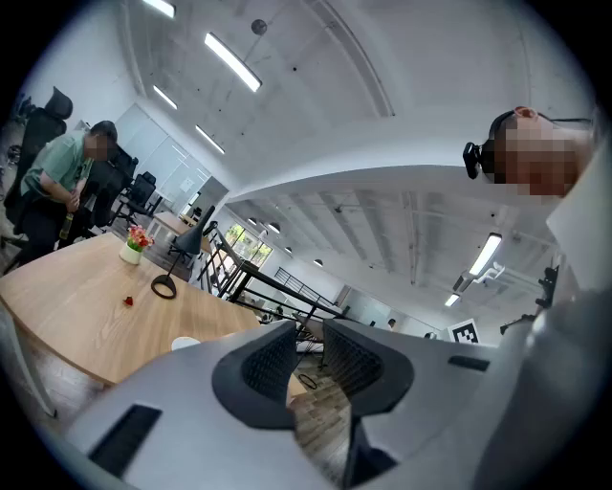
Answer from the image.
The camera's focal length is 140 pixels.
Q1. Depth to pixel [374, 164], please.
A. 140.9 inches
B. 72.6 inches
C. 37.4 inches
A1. C.

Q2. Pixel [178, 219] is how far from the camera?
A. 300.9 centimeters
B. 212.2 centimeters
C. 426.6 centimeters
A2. B.

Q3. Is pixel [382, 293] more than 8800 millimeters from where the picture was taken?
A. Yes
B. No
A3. B.

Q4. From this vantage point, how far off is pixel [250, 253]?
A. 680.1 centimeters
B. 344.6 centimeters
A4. A.

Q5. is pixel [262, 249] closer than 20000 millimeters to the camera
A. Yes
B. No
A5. A.

